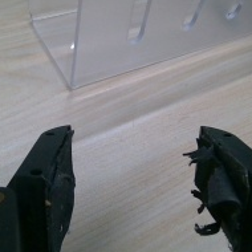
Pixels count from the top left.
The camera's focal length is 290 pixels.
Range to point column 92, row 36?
I'd estimate 14.3 cm.
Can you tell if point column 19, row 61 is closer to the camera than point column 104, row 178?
Nope
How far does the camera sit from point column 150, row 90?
Point column 150, row 90 sits about 18.8 cm away.
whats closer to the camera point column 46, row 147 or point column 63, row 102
Point column 46, row 147, I think.
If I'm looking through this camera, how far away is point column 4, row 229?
5.7 cm, roughly.
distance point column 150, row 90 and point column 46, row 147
Looks like 11.3 cm.
